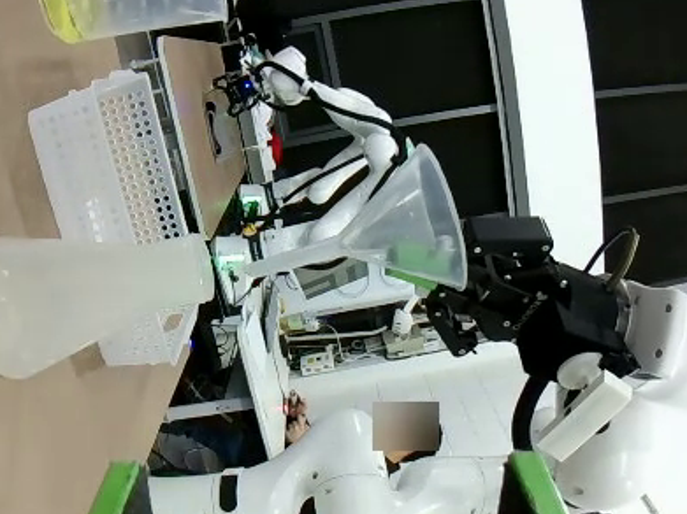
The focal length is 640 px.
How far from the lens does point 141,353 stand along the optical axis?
1.981 feet

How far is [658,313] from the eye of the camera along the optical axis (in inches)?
16.22

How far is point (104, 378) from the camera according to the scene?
0.602m

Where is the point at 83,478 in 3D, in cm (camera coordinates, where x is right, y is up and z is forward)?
(-22.7, -19.1, 49.8)

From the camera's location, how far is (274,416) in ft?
7.152

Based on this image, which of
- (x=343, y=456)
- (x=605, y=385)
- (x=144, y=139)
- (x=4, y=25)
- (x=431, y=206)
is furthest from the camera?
(x=343, y=456)

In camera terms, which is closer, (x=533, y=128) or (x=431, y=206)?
(x=431, y=206)

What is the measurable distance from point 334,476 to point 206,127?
1.535 metres

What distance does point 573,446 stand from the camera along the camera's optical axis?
397 mm

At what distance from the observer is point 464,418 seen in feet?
13.708

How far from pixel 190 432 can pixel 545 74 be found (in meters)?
3.365

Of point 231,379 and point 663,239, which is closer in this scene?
point 231,379

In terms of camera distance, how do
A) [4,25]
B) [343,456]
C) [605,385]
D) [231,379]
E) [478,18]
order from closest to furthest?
[605,385], [4,25], [343,456], [231,379], [478,18]

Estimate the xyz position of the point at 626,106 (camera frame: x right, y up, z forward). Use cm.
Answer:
(222.1, 120.9, 457.8)

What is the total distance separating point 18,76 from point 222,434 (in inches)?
83.14

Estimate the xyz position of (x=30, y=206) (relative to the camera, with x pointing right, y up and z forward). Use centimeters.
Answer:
(-27.3, 4.8, 51.0)

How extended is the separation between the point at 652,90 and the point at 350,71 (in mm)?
2398

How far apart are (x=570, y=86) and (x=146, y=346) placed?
4.308m

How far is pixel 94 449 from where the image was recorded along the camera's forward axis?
1.762ft

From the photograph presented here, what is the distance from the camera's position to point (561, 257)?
477.2 cm

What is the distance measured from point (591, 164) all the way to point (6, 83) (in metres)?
4.587

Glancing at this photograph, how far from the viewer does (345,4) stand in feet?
13.991

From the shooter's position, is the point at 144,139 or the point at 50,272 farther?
the point at 144,139
